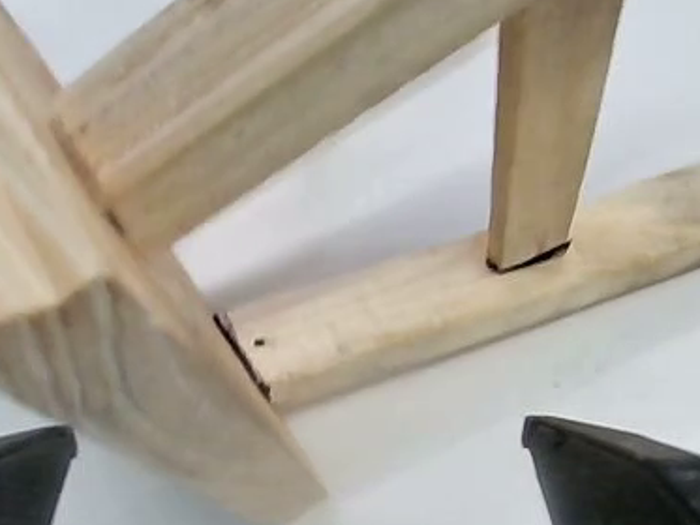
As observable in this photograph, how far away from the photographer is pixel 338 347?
0.196 m

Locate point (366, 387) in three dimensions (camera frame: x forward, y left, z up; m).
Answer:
(0.205, -0.006, -0.046)

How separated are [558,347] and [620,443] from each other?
136mm

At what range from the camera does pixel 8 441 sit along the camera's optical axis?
3.04 inches

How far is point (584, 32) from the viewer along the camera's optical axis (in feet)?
0.528

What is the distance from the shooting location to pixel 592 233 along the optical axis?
0.716 ft

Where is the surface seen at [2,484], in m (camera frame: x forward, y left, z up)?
(0.073, 0.048, -0.030)

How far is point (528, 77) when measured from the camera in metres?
0.165

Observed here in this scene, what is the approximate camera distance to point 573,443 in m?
0.086

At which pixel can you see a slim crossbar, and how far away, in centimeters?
(550,122), 17.8 centimeters

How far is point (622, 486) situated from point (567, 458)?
0.016 metres

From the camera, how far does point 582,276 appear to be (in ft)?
0.681

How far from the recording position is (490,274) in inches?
8.26
